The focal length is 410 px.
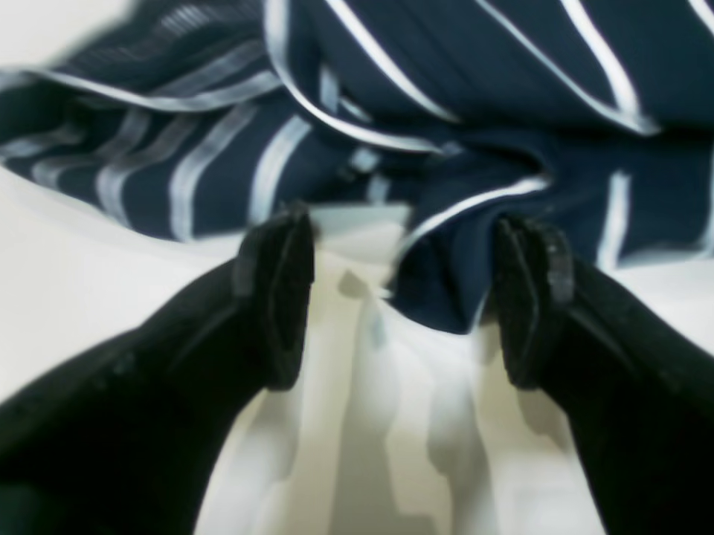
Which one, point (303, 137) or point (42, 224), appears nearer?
point (303, 137)

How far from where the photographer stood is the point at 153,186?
0.476 ft

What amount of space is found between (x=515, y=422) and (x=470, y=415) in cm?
1.6

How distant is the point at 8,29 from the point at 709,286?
12.52 inches

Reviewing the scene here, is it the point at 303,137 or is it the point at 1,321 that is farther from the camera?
the point at 1,321

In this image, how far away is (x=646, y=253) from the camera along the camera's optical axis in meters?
0.11

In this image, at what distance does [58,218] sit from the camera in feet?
0.66

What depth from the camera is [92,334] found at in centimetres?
19.3

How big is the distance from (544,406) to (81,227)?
209 millimetres

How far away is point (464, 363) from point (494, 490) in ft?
0.15

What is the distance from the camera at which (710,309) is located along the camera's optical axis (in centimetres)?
12.3

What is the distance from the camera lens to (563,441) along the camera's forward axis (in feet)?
0.44

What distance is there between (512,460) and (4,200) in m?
0.25

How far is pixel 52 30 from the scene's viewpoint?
0.20 m

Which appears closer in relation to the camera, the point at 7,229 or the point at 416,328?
the point at 416,328

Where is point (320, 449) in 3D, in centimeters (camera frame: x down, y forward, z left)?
(7.1, 16.1, 1.4)

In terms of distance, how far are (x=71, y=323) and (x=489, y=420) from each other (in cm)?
18.6

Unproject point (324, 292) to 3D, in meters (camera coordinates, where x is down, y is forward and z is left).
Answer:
(0.010, 0.161, 0.012)

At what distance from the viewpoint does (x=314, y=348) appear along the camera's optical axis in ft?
0.53

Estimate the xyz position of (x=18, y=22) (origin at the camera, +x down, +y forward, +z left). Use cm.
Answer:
(-11.4, 20.6, 15.6)

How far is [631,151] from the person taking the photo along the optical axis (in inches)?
4.38
